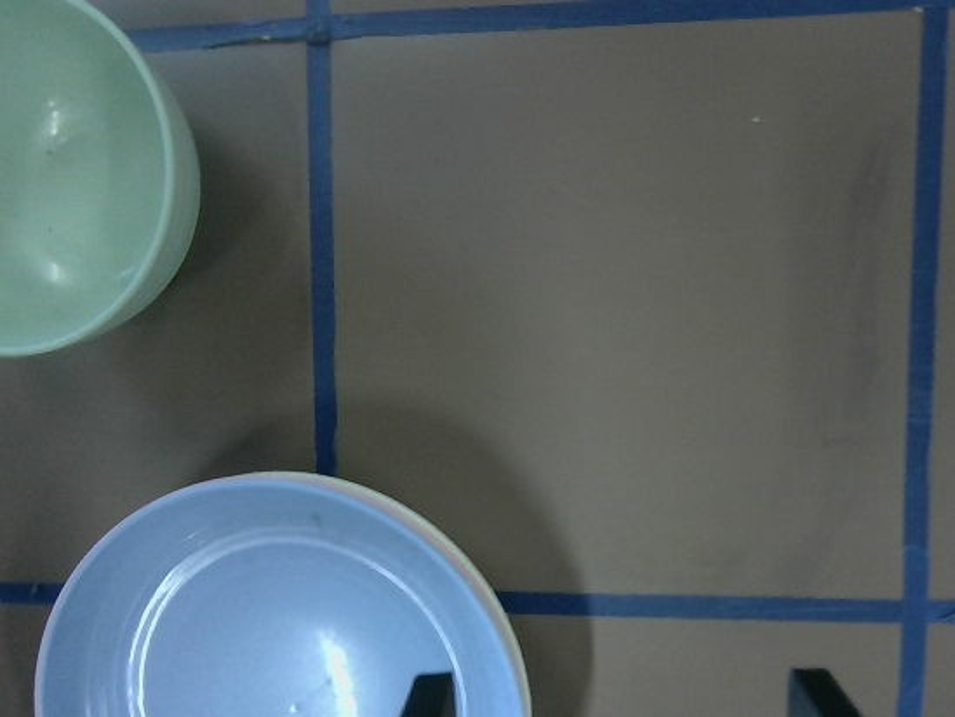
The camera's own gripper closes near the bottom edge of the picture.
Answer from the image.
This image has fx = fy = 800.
What's the distance to the white plate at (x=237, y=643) from the camera position in cm? Leave out the unit. -> 35.1
If I wanted my jaws lined up with the white plate, how far would I slide sideways in cm? Leave out the unit. Count right as positive. -> -15.4
